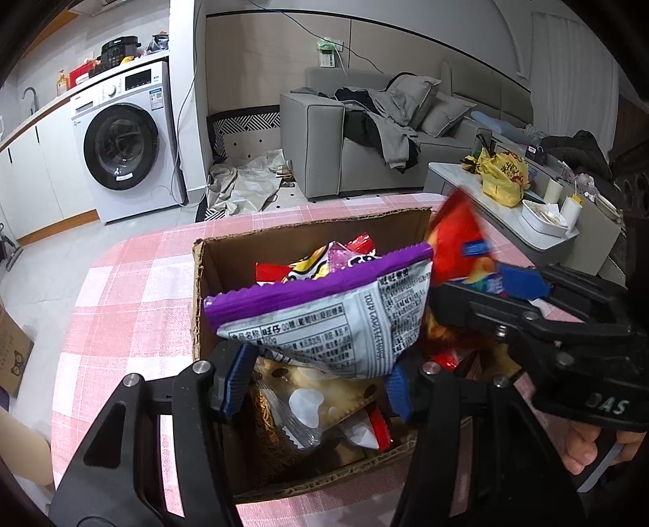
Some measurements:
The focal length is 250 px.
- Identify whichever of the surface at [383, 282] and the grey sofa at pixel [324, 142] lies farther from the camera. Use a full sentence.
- Of the surface at [383, 282] and the grey sofa at pixel [324, 142], the one sitting further away is the grey sofa at pixel [324, 142].
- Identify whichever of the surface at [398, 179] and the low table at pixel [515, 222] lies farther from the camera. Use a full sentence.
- Of the surface at [398, 179] and the low table at pixel [515, 222], the one sitting further away is the surface at [398, 179].
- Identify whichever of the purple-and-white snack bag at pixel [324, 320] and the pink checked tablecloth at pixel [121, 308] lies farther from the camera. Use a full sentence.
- Of the purple-and-white snack bag at pixel [324, 320] and the pink checked tablecloth at pixel [121, 308], the one sitting further away is the pink checked tablecloth.
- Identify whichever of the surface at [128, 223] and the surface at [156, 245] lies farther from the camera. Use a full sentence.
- Of the surface at [128, 223] and the surface at [156, 245], the one sitting further away is the surface at [128, 223].
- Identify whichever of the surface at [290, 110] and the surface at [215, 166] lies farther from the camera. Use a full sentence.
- Of the surface at [290, 110] and the surface at [215, 166], the one sitting further away is the surface at [215, 166].
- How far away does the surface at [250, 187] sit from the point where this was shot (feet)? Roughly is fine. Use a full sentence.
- From the viewpoint of this photo, the surface at [250, 187] is 7 feet away.
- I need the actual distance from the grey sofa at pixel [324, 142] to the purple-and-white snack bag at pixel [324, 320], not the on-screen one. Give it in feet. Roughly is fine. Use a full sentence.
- The estimated distance from the purple-and-white snack bag at pixel [324, 320] to the grey sofa at pixel [324, 142] is 6 feet.
